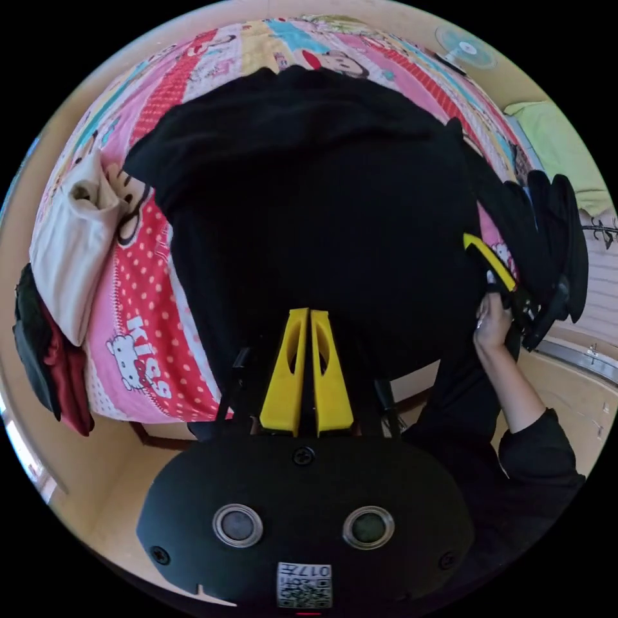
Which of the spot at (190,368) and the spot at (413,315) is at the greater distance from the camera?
the spot at (413,315)
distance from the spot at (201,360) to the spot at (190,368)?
0.023 meters
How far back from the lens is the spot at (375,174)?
0.183 meters
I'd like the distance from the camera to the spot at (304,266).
0.188 meters
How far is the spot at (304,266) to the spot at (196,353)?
0.159 meters
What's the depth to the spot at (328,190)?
0.183 meters
